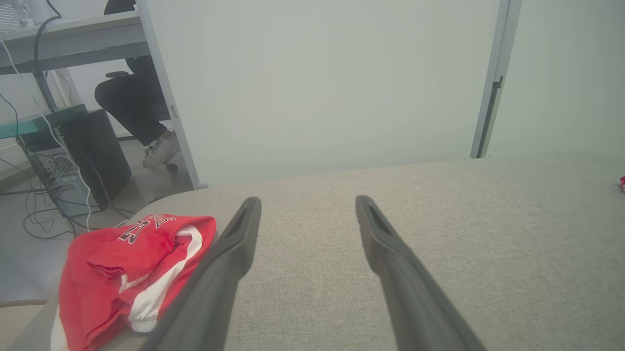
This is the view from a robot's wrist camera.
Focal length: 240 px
**Question:** Estimate the distance between the camera and the spot at <141, 182>. (in cm) Reply in plain English.
**Answer:** Approximately 158.3 cm.

**Question:** Please tell me whether the spot at <546, 245> or the spot at <457, 146> is farther from the camera. Reply in plain English.
**Answer:** Looks like the spot at <457, 146>.

**Question:** Which is nearer to us in this shot, the spot at <446, 176> or the spot at <198, 157>? Reply in plain English.
**Answer:** the spot at <446, 176>

**Question:** If I'm looking through this camera, how far away is the spot at <320, 206> (cm)? Reply in plain English.
**Answer:** 38.2 cm, roughly.

**Question:** Estimate how far from the lens the spot at <555, 112> is. (in cm) Reply in plain English.
**Answer:** Approximately 78.5 cm.

